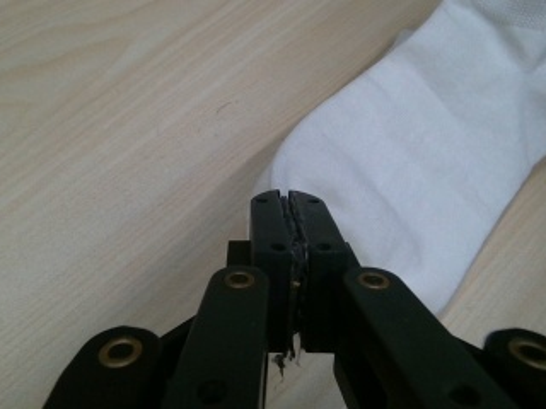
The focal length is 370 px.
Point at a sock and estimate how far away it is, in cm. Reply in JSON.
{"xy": [417, 150], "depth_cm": 16.7}
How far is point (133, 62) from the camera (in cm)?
17.4
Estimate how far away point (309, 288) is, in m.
0.08
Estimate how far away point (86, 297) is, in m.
0.13
